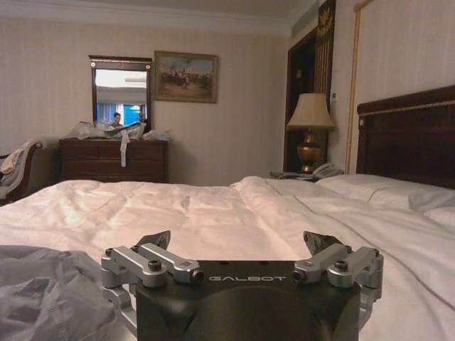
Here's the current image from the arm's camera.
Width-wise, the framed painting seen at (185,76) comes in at 0.80 m.
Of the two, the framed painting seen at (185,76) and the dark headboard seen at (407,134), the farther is the framed painting.
